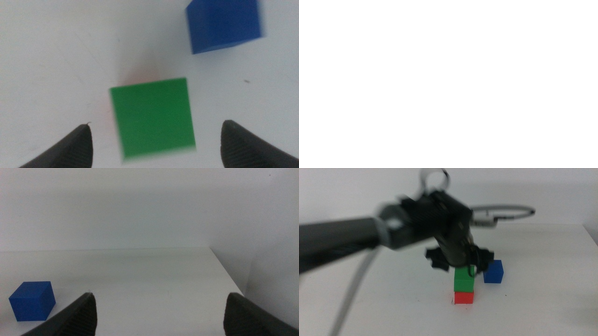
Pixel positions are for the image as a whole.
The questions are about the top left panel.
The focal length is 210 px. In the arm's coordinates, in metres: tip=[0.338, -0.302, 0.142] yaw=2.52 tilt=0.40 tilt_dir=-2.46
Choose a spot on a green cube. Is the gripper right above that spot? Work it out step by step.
Green cube: at (153, 116)
Going straight down, the gripper lands at: (153, 127)
Error right in the image: about 0.001 m
Error up in the image: about 0.007 m
Image right, in the arm's axes = (cos(yaw), sin(yaw)) = (cos(2.52), sin(2.52)) = (-0.813, 0.582)
Image up, in the arm's axes = (-sin(yaw), cos(yaw)) = (-0.582, -0.813)
Move = error right * image right + error up * image up = 0.001 * (-0.813, 0.582) + 0.007 * (-0.582, -0.813) = (-0.005, -0.005) m
Goal = tip + move = (0.338, -0.302) + (-0.005, -0.005) = (0.333, -0.307) m
Distance to move = sqrt((-0.005)^2 + (-0.005)^2) = 0.007 m
Lined up (within 0.02 m)? 0.007 < 0.02, so yes
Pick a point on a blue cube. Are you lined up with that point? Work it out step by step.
Blue cube: at (223, 23)
Going straight down, the gripper lands at: (153, 127)
Error right in the image: about 0.070 m
Error up in the image: about 0.079 m
Image right, in the arm's axes = (cos(yaw), sin(yaw)) = (cos(2.52), sin(2.52)) = (-0.813, 0.582)
Image up, in the arm's axes = (-sin(yaw), cos(yaw)) = (-0.582, -0.813)
Move = error right * image right + error up * image up = 0.070 * (-0.813, 0.582) + 0.079 * (-0.582, -0.813) = (-0.103, -0.023) m
Goal = tip + move = (0.338, -0.302) + (-0.103, -0.023) = (0.235, -0.325) m
Distance to move = sqrt((-0.103)^2 + (-0.023)^2) = 0.106 m
Lined up (within 0.02 m)? 0.106 >= 0.02, so no
